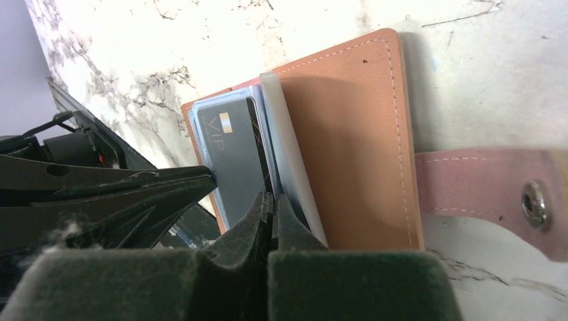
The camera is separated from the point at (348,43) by 10 cm.
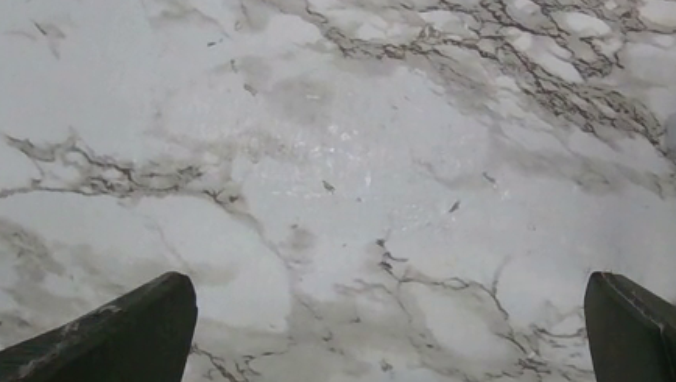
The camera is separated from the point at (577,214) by 29 cm.
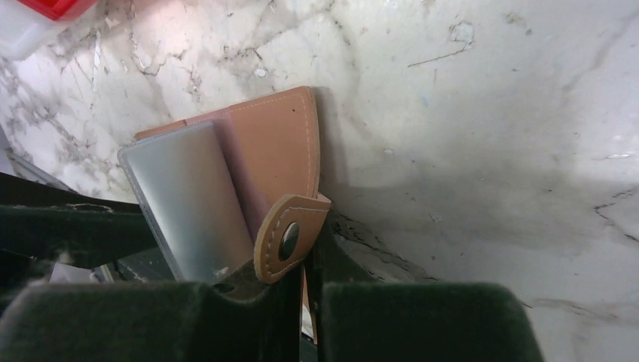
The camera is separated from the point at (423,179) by 11 cm.
